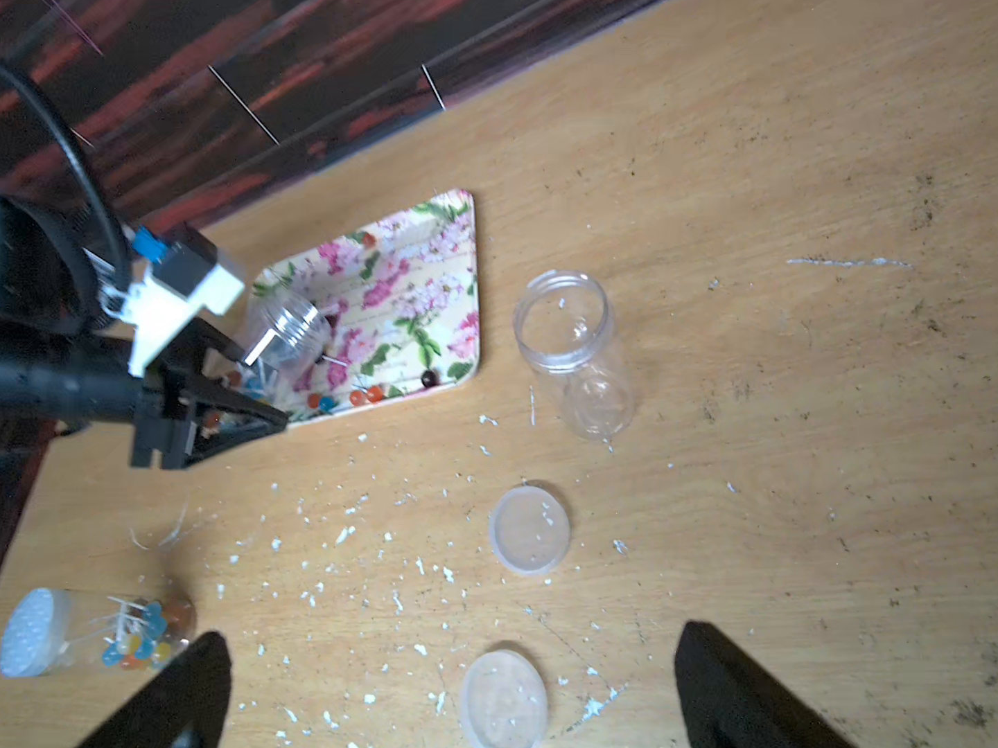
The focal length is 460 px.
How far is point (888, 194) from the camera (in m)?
0.307
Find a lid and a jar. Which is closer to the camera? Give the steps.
Lid: pixel (504, 696), depth ≈ 29.1 cm
Jar: pixel (587, 352), depth ≈ 23.7 cm
Depths: 23.7 < 29.1
Closer: jar
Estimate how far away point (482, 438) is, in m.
0.370
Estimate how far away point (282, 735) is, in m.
0.347
